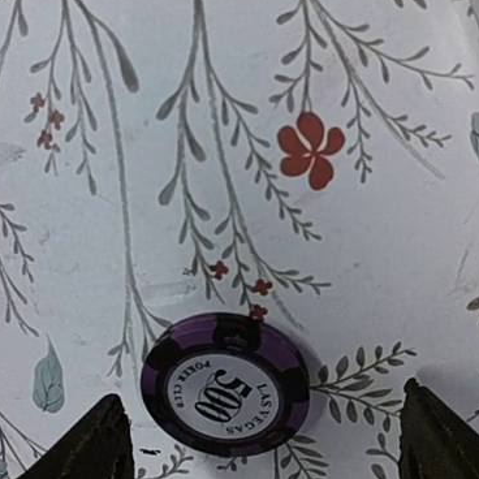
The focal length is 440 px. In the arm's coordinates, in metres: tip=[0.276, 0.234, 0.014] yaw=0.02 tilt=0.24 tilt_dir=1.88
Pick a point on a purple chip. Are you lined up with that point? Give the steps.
Purple chip: pixel (223, 383)
Going straight down, the gripper lands at: (265, 413)
Gap right in the picture: about -0.010 m
Gap up in the picture: about 0.008 m
Picture right, in the arm's axes = (cos(yaw), sin(yaw)) = (cos(0.02), sin(0.02)) = (1.000, 0.020)
Picture up, in the arm's axes = (-sin(yaw), cos(yaw)) = (-0.020, 1.000)
Move = gap right * picture right + gap up * picture up = -0.010 * (1.000, 0.020) + 0.008 * (-0.020, 1.000) = (-0.010, 0.008) m
Target = tip + move = (0.276, 0.234) + (-0.010, 0.008) = (0.266, 0.242) m
Length of the move = sqrt((-0.010)^2 + 0.008^2) = 0.013 m
Lined up (within 0.02 m)? 0.013 < 0.02, so yes
